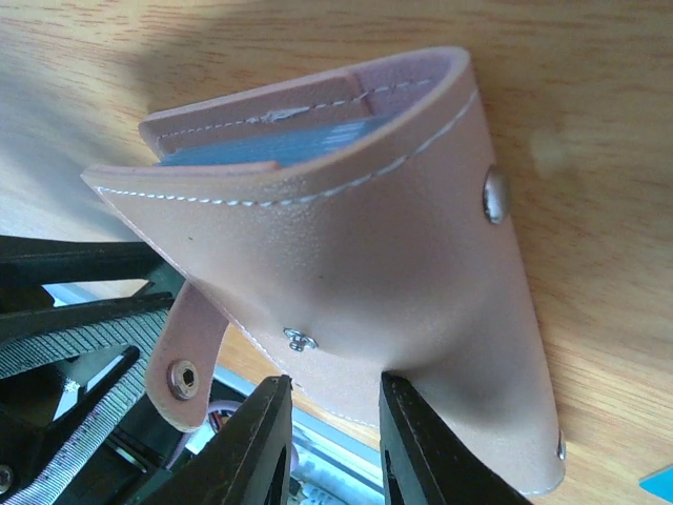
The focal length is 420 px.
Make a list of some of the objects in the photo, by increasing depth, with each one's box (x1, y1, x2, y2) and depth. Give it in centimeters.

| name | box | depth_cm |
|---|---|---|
| pink leather pouch | [83, 47, 564, 494] | 5.7 |
| blue plastic card | [159, 116, 391, 167] | 5.7 |

